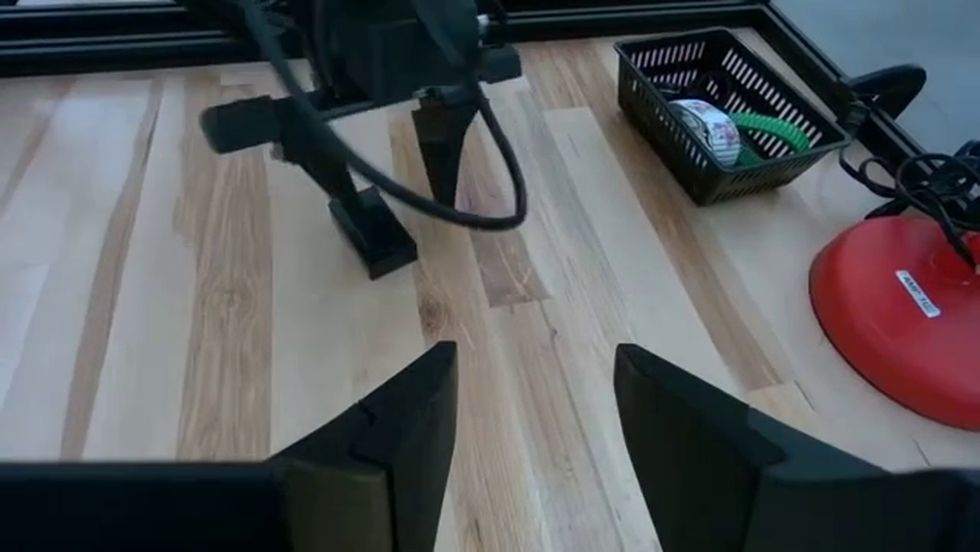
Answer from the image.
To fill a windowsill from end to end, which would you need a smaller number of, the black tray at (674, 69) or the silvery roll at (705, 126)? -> the black tray
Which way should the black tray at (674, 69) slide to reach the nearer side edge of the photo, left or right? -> right
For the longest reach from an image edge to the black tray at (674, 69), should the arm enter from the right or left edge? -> left
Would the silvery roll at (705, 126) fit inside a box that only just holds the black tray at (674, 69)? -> yes
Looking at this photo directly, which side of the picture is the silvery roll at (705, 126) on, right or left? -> right
